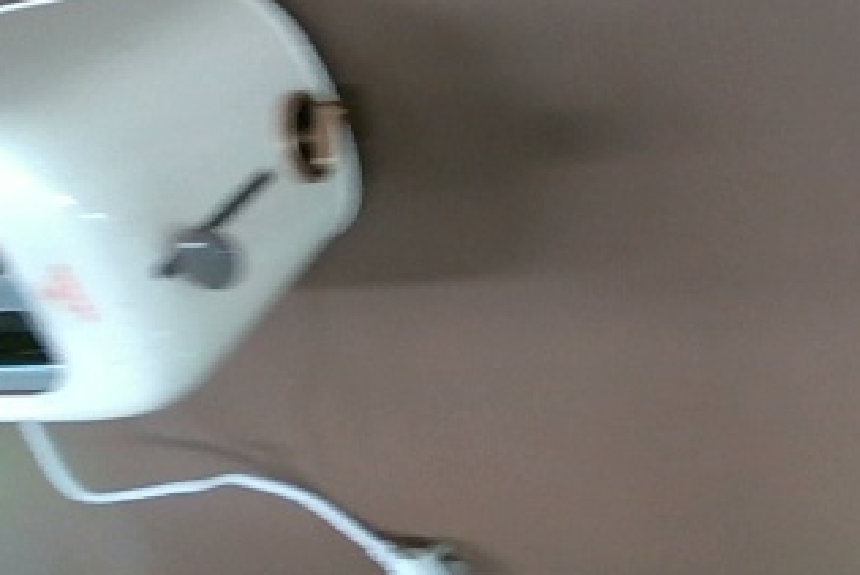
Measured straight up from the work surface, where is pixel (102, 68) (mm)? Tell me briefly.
Its height is 102 mm.

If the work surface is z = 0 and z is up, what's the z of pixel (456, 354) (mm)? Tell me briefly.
Its height is 0 mm.

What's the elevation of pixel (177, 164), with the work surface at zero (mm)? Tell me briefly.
Its height is 117 mm.

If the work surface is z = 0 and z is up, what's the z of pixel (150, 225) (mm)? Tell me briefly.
It's 142 mm up.

